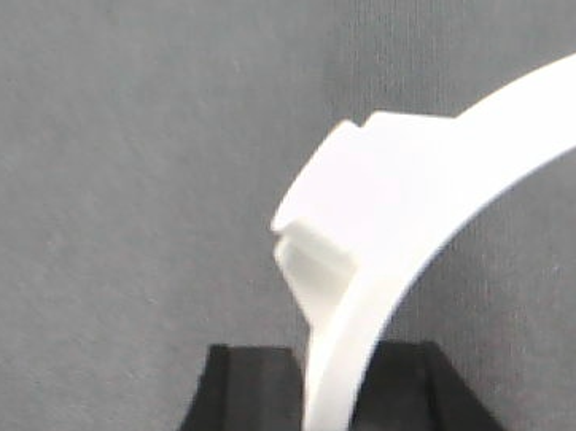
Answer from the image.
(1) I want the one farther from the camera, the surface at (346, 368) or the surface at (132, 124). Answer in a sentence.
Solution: The surface at (132, 124) is the farther one.
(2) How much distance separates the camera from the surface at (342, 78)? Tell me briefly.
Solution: 37.2cm from the camera.
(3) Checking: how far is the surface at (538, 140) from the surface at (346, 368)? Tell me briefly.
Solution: Roughly 3.6cm in a straight line.
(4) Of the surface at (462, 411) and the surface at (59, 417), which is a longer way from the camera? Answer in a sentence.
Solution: It's the surface at (59, 417).
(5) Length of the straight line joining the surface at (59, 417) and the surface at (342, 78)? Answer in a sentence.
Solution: It's about 19.8cm.
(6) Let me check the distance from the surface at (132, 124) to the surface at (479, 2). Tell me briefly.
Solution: About 17.6cm apart.
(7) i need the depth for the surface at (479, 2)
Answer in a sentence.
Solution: I'd estimate 37.1cm.
